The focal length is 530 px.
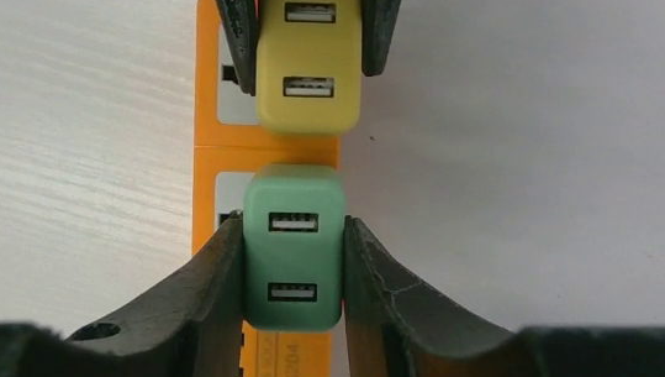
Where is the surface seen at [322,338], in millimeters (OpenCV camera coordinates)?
(-3, 46, 167)

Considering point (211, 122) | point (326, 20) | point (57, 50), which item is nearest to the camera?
point (326, 20)

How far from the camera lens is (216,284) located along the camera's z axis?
0.095 meters

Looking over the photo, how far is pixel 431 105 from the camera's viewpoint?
21.1 cm

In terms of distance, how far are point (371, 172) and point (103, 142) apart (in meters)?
0.106

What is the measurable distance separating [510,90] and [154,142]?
5.55 inches

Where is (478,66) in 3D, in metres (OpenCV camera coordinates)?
(0.057, -0.048, 0.211)

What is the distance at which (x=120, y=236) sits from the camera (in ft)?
0.682

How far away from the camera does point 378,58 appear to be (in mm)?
139

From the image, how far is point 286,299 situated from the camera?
0.134 meters

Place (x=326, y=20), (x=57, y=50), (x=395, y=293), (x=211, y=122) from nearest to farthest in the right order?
(x=395, y=293) → (x=326, y=20) → (x=211, y=122) → (x=57, y=50)

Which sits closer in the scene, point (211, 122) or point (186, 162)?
point (211, 122)

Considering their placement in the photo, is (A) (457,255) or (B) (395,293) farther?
(A) (457,255)

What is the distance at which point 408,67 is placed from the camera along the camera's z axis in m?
0.209

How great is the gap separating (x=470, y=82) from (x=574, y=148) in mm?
49

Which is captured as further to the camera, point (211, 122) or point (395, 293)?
point (211, 122)

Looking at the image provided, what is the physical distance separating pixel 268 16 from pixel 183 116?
9.0cm

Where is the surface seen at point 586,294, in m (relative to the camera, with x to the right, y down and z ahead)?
(0.102, 0.043, 0.223)

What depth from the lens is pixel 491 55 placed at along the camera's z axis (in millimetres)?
210

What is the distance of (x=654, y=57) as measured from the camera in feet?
0.705

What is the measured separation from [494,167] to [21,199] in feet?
0.616

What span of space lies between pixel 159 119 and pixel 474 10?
130 millimetres

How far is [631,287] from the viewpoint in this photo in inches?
8.83
